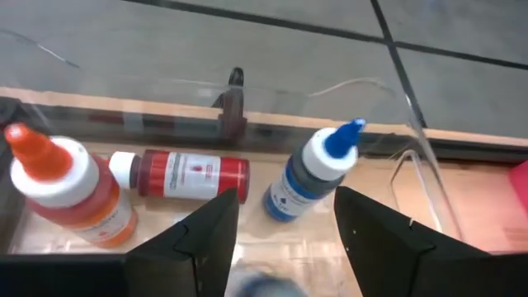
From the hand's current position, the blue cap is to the right.
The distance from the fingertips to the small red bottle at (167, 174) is 4.4 inches.
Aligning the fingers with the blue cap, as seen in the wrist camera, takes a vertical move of 0.5 inches up.
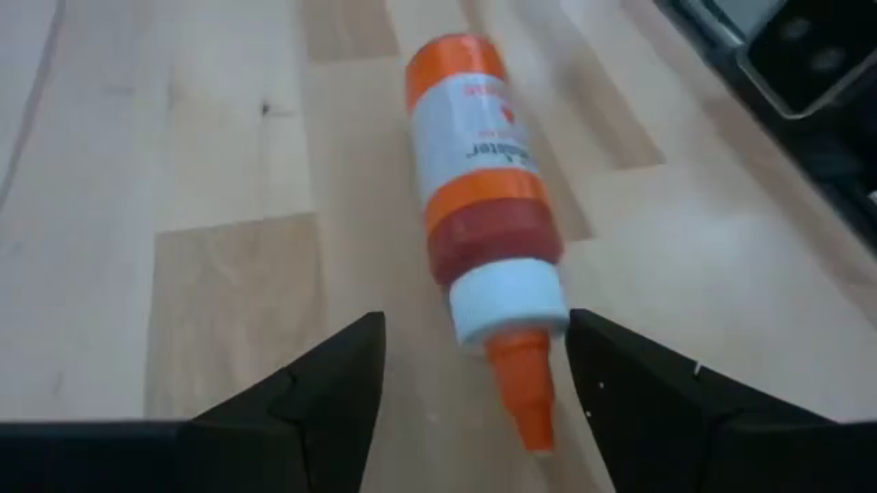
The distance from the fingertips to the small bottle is 0.9 inches.
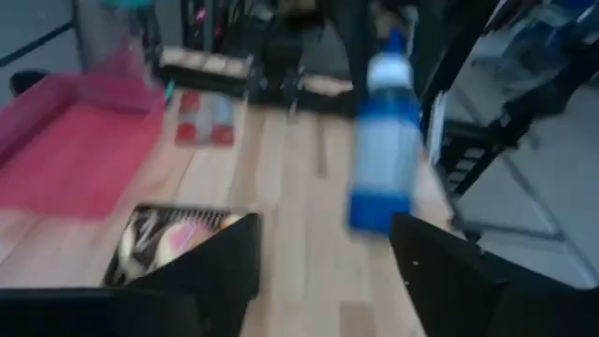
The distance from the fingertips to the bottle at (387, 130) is 2.7 inches.
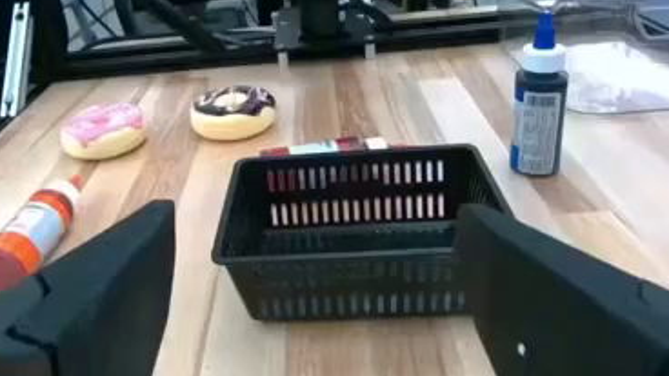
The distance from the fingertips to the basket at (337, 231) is 11.5 inches.
